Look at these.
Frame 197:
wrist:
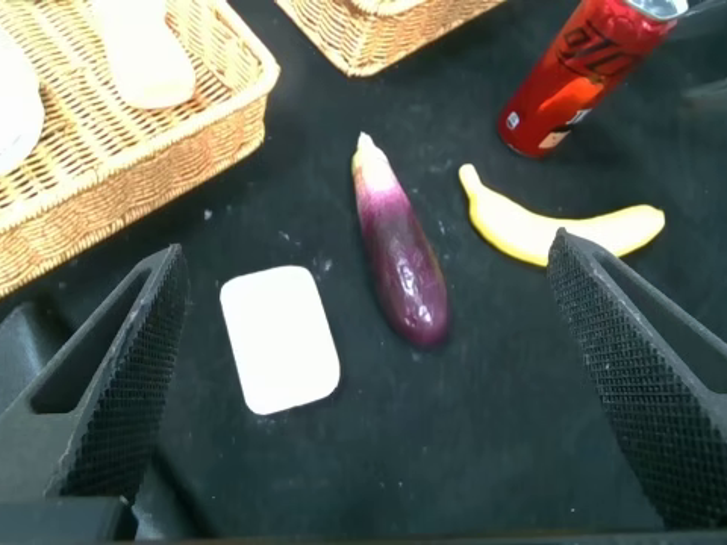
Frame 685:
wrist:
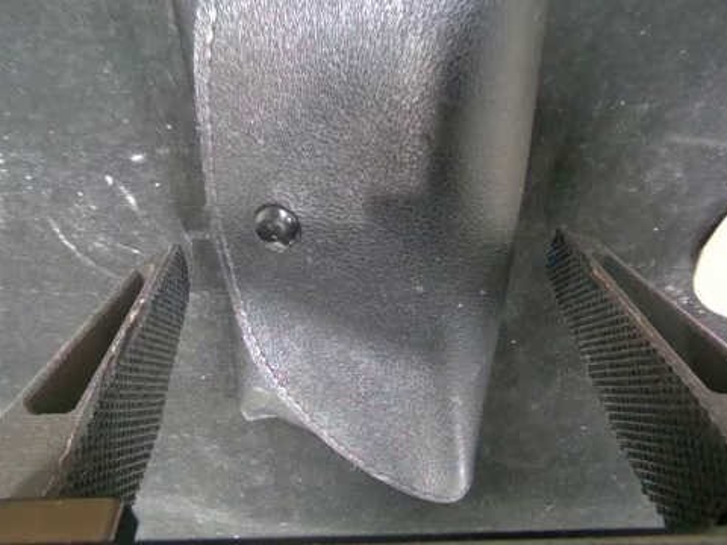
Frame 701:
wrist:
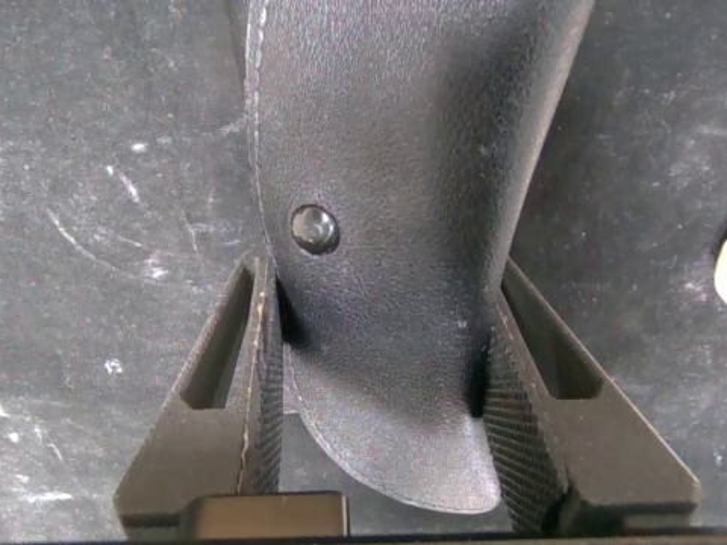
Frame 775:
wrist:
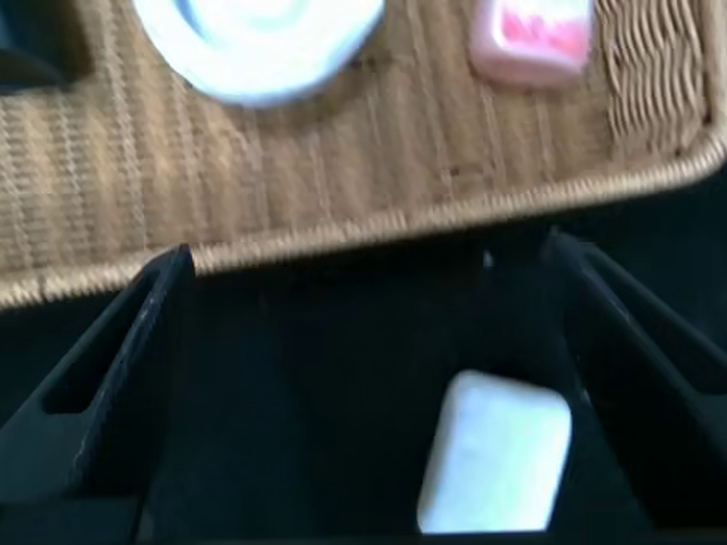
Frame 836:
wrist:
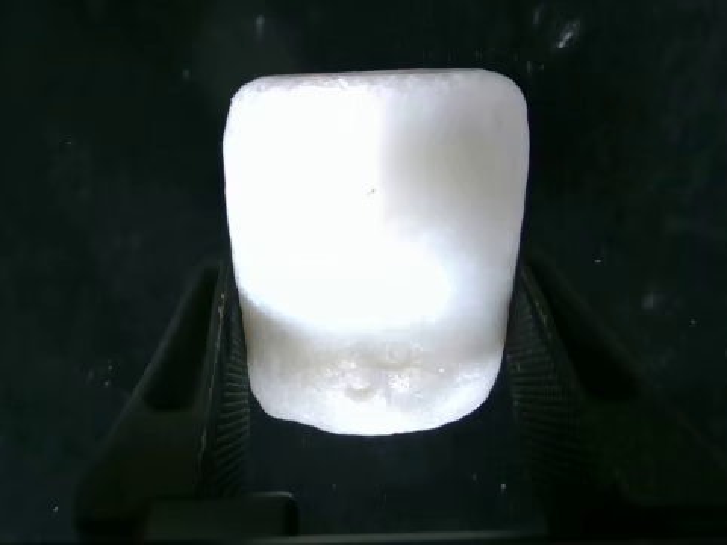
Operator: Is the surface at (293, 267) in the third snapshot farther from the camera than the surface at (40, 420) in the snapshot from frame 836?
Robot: no
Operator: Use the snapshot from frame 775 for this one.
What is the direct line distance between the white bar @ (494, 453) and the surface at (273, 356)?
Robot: approximately 0.115 m
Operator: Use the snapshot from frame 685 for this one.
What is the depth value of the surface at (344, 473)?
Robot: approximately 0.180 m
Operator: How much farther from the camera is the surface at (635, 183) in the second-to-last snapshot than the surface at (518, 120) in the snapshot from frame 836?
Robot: 0.096 m
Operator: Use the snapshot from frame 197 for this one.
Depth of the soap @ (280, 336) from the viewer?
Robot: approximately 0.293 m
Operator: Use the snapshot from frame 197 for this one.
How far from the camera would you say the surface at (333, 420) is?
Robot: approximately 0.305 m
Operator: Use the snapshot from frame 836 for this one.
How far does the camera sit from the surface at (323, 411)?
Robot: approximately 0.114 m
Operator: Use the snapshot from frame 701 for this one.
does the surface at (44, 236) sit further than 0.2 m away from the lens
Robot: no
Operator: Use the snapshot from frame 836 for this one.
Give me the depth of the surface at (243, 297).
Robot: approximately 0.107 m
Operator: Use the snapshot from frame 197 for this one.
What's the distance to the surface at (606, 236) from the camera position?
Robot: approximately 0.400 m
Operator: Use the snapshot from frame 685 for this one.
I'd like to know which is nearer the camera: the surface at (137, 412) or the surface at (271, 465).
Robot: the surface at (137, 412)
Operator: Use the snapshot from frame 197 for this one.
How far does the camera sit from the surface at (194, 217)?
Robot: approximately 0.330 m
